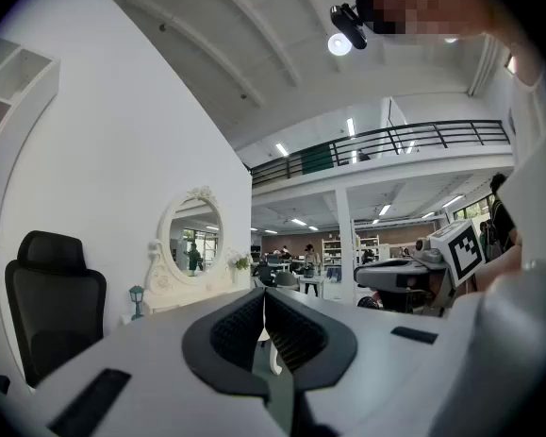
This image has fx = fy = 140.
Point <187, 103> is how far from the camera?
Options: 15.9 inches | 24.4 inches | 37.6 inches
37.6 inches
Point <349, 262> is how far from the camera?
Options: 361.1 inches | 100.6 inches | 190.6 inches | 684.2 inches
100.6 inches
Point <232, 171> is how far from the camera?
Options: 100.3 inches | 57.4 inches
57.4 inches
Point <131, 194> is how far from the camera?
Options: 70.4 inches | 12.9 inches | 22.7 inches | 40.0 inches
22.7 inches
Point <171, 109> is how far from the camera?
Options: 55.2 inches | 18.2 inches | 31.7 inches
31.7 inches
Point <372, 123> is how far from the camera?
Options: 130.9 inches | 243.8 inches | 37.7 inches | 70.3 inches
130.9 inches
